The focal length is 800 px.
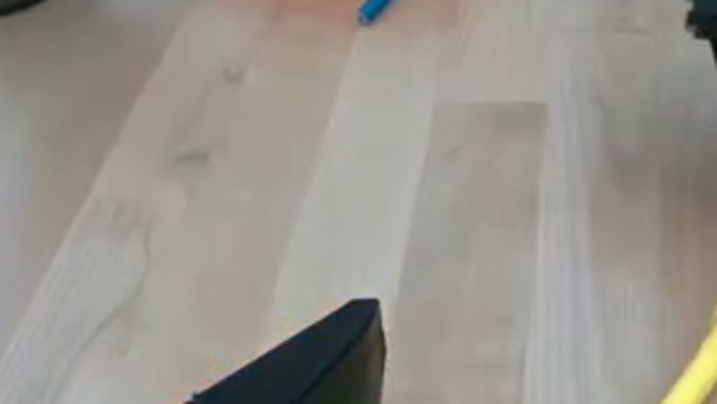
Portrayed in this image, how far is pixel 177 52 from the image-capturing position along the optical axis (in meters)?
0.409

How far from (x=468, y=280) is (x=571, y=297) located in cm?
3.8

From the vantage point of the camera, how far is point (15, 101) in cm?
41.1

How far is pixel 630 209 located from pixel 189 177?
183mm

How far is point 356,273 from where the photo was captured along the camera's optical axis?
0.299 metres

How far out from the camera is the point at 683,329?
25.0cm

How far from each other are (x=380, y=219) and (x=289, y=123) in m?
0.072

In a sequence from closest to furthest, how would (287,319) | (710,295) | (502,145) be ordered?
(710,295), (287,319), (502,145)

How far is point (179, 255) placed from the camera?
1.067 ft

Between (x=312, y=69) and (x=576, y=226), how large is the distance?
153 mm

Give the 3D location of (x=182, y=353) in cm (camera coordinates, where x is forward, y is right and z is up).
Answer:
(29.6, -6.0, -5.4)

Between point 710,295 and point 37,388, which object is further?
point 37,388

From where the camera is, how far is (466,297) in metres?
0.281

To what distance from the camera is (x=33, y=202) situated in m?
0.364

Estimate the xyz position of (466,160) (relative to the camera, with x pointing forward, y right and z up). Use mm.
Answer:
(321, 45, 17)

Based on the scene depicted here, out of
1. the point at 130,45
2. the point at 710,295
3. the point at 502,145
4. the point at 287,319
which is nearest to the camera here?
the point at 710,295

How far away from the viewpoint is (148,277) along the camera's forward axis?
322 millimetres

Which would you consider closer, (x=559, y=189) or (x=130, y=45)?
(x=559, y=189)

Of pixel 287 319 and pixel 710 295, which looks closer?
pixel 710 295

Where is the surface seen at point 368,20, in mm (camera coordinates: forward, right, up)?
(388, 6, 87)

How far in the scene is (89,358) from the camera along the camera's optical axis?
0.305 m

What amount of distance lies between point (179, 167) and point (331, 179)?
68mm

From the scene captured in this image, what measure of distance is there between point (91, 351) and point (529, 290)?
0.519 feet
